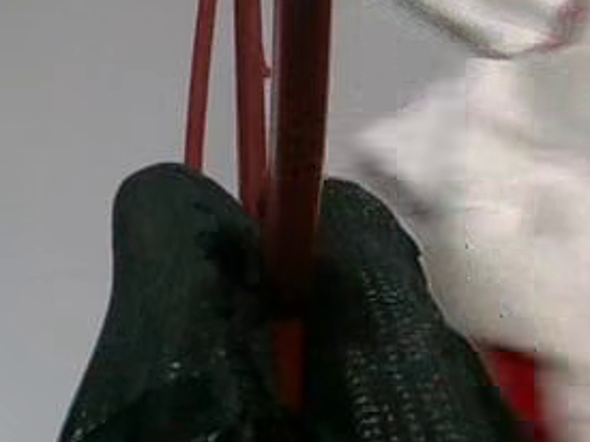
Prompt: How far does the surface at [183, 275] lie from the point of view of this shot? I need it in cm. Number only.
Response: 6.9

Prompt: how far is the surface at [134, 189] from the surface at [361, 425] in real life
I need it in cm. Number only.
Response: 3.3

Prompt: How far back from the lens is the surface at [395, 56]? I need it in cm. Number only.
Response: 47.4

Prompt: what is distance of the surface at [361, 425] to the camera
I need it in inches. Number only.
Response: 2.5

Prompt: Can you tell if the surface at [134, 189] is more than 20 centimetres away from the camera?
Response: No.

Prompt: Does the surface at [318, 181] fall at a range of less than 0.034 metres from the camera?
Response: No.

